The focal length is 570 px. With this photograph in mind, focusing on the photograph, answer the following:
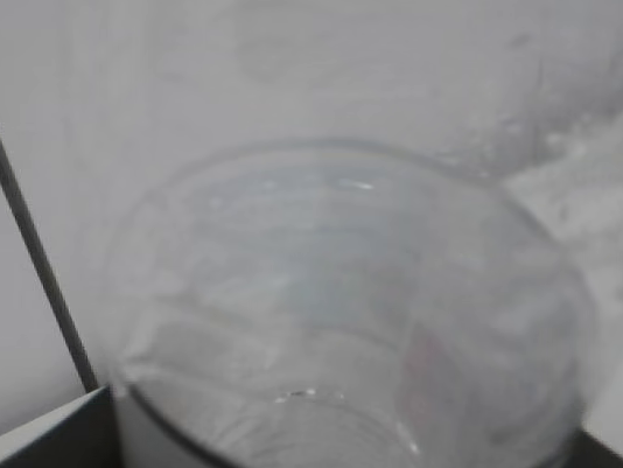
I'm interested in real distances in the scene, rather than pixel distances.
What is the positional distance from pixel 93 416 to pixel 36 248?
0.655 ft

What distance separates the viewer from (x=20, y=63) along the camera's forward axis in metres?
0.226

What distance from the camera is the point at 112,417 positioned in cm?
8.6

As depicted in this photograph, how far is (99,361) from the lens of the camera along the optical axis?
306mm

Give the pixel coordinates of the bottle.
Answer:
(348, 305)

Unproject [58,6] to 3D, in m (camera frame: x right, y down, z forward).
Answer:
(-0.100, -0.090, 0.226)

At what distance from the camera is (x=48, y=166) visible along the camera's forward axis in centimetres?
25.0

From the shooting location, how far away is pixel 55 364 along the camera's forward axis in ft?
0.955

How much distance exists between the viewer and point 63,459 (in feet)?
0.250

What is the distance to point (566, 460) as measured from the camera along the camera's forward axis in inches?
3.03

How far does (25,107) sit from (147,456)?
200 mm

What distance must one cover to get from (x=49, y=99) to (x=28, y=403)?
15.3 cm

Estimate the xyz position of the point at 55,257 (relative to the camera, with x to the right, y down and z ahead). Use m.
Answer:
(-0.119, 0.011, 0.268)

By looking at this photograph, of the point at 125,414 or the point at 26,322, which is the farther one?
the point at 26,322

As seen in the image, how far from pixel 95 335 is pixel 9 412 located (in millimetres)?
53

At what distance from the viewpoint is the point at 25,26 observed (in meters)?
0.222

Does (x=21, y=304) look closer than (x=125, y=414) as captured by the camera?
No
